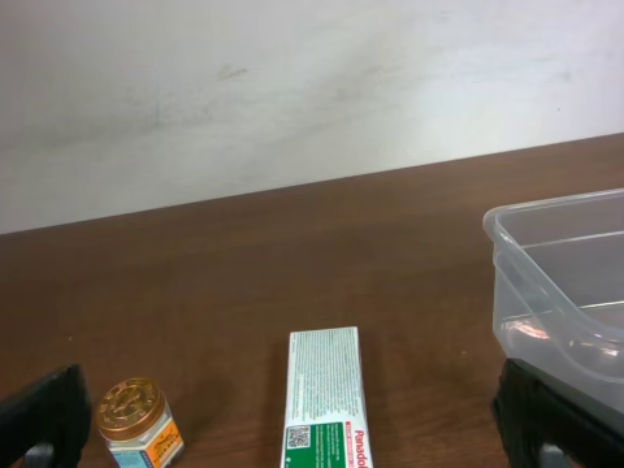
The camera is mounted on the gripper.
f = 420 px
lateral and vertical gripper move to the small gold-lidded jar ... 9cm to the left, then 13cm down.
remaining stroke from fingertips to the small gold-lidded jar ... 9cm.
